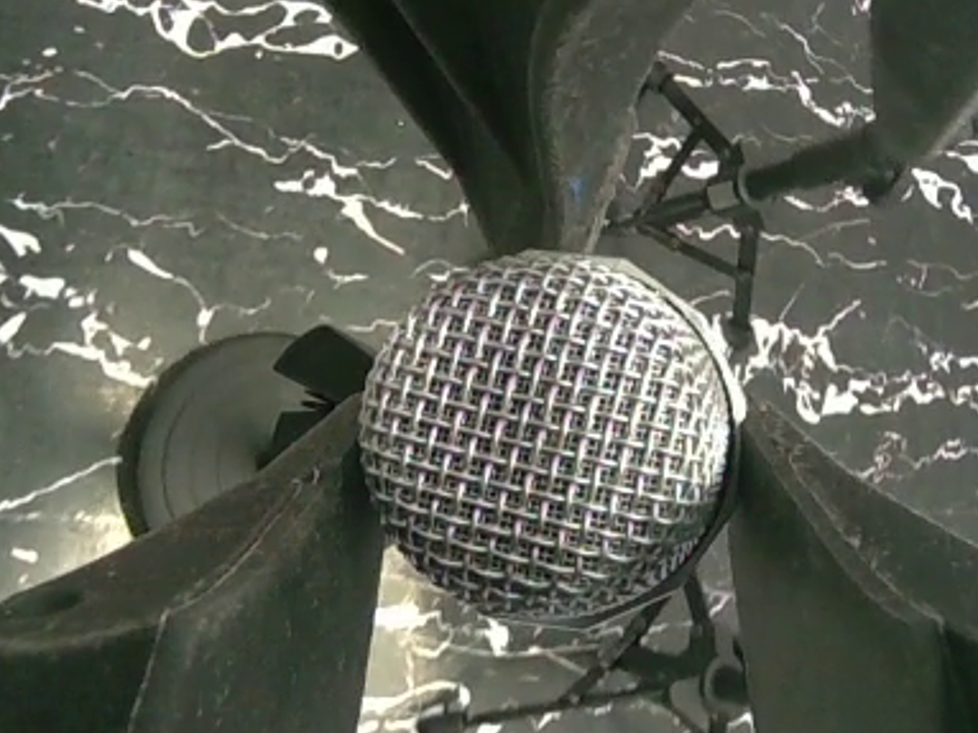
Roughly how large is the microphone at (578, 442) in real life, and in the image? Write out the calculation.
Real size: about 4.9 cm
Opposite edges: (360, 411), (732, 464)
Size in pixels = sqrt((732 - 360)^2 + (464 - 411)^2) = 376 px
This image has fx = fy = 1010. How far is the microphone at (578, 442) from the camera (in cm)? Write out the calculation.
Distance = focal length * real size / size in pixels = 1010 * 4.9 / 376 = 13.2 cm
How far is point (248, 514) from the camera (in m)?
0.10
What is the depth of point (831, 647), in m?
0.03
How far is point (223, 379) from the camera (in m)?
0.41
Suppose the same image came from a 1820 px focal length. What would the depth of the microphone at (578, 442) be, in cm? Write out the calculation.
Distance = focal length * real size / size in pixels = 1820 * 4.9 / 376 = 23.7 cm
